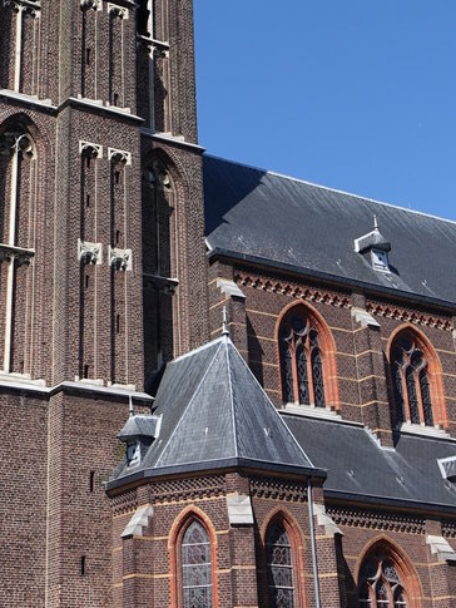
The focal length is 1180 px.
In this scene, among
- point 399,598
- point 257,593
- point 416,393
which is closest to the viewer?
point 257,593

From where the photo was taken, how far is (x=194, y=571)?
25.3 m

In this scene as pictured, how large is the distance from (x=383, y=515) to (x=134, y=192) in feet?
32.6

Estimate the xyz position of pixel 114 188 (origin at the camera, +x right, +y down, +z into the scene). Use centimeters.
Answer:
(-293, -298, 3053)

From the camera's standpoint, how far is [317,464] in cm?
2949

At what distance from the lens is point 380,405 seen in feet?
109

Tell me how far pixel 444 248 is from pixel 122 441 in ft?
56.0

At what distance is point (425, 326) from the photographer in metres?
36.3

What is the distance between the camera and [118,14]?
32359 millimetres

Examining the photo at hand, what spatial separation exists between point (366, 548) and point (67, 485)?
23.6 feet

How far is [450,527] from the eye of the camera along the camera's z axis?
101ft

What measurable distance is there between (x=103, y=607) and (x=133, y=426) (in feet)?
12.7

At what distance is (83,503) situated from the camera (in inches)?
1063

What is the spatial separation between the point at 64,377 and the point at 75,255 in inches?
123

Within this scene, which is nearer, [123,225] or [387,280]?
[123,225]

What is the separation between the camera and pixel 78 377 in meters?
28.0

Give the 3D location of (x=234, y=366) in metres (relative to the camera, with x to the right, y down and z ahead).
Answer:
(0.13, 1.40, 27.81)

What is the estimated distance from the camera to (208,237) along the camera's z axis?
3246cm

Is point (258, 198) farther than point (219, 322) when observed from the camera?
Yes

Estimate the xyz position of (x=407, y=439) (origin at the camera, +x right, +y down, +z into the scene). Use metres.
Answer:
(4.87, 3.62, 34.00)

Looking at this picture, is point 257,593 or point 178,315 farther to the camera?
point 178,315

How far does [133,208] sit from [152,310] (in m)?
2.68

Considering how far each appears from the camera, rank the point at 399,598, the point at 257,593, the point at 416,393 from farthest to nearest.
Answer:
the point at 416,393 → the point at 399,598 → the point at 257,593
